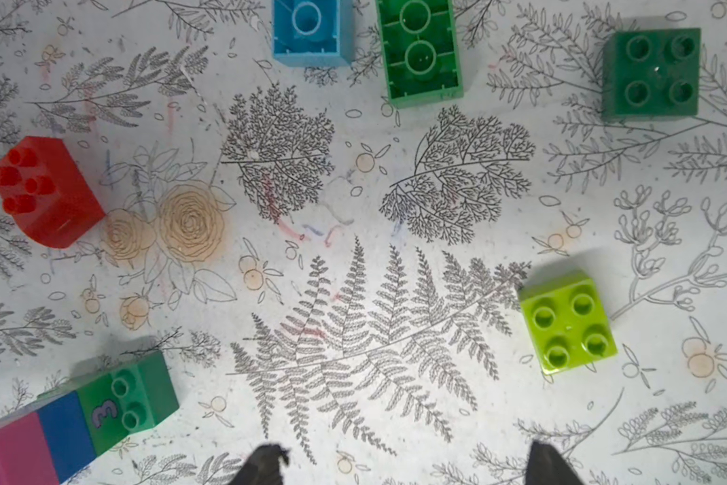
In the camera image, which one lacks the other on its right side: the dark green brick seen at (650, 74) or the green oblong brick seen at (418, 38)?
=> the dark green brick
Dragging the mouse pointer from the dark green brick seen at (650, 74) to the red brick seen at (47, 192) in this image, which way would it move, left or right?
=> left
Of the red brick seen at (47, 192) and the turquoise brick seen at (312, 18), how many sit further left in the photo than the turquoise brick seen at (312, 18): one or none?
=> one
Turn the photo upside down with a half-turn. Is the green oblong brick seen at (418, 38) then to the right or left of the lime brick seen at (568, 320)?
=> right
Suppose the photo is turned upside down. Does the dark green brick seen at (650, 74) end up nearer the top than the lime brick seen at (568, 320)?
=> no
